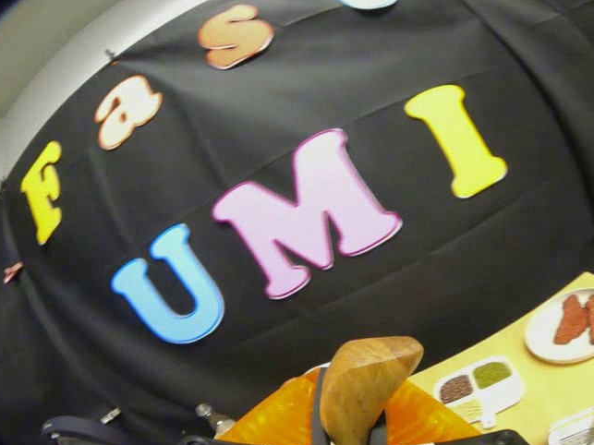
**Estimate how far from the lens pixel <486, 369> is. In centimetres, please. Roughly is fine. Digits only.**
41

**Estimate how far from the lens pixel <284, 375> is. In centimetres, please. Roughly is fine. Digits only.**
69

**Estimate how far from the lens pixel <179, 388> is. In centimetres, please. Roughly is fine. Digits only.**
73

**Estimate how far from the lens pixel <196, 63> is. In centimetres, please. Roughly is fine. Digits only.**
68

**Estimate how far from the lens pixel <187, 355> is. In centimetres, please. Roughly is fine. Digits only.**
73

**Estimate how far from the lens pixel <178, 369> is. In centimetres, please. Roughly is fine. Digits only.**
74

